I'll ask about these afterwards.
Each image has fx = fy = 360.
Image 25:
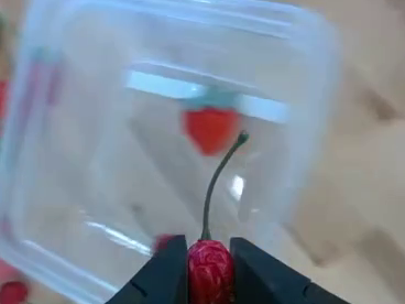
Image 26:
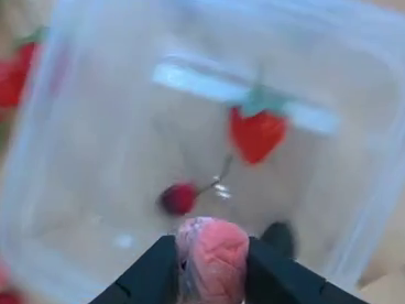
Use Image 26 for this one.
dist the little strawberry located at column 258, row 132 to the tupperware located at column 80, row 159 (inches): 5.1
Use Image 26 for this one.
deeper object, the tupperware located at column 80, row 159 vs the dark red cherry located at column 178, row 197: tupperware
